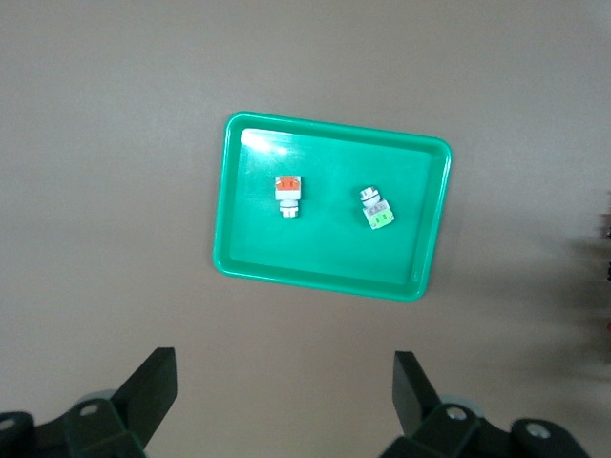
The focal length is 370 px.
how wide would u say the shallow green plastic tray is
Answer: 336 millimeters
